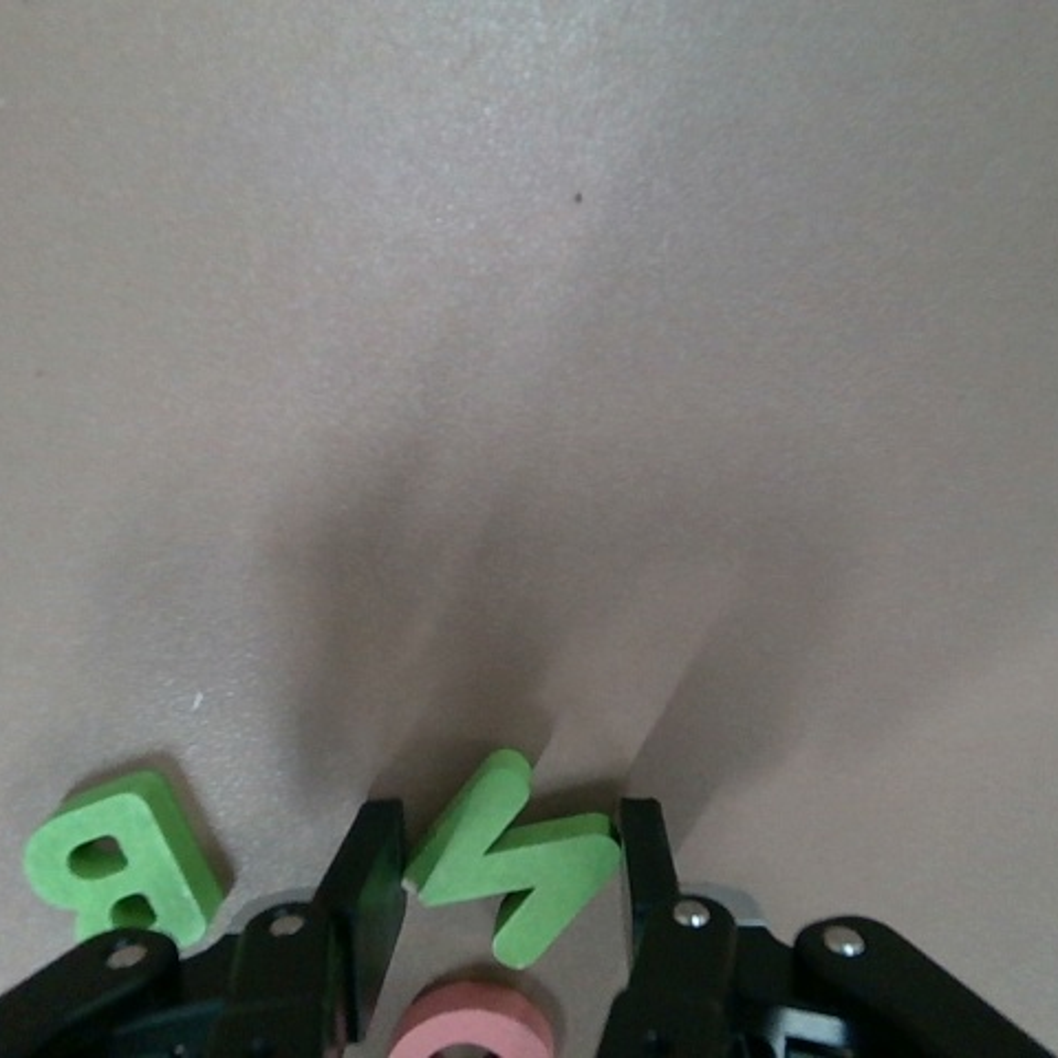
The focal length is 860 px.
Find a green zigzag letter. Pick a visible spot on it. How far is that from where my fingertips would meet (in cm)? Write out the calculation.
Where the fingertips would meet: pixel (508, 843), depth ~ 16.4 cm
Green zigzag letter: pixel (552, 865), depth ~ 15.0 cm
Forward = object depth - fingertip depth = 15.0 - 16.4 = -1.4 cm
Right of the fingertips ~ 0.9 cm
Down from the fingertips ~ -0.1 cm
Total distance = sqrt(forward**2 + right**2 + down**2) = sqrt((-1.4)**2 + 0.9**2 + (-0.1)**2) = 1.7 cm
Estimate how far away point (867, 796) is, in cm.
16.3
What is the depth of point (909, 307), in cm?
14.6
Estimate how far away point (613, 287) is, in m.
0.14
